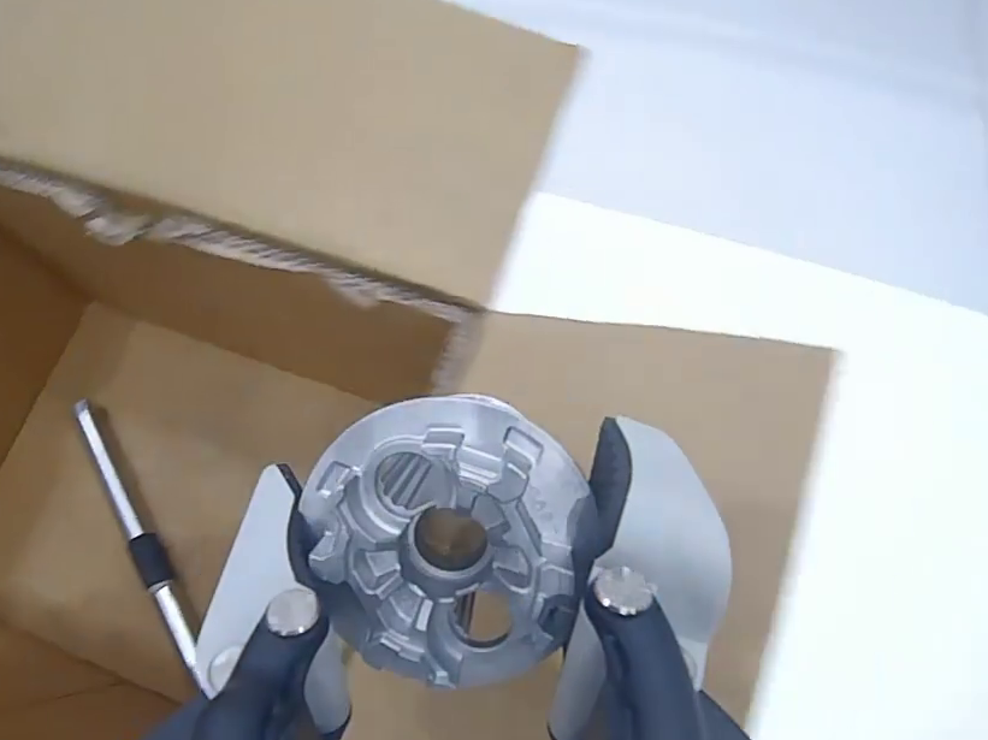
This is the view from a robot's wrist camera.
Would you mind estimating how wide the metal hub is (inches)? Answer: 2.0 in
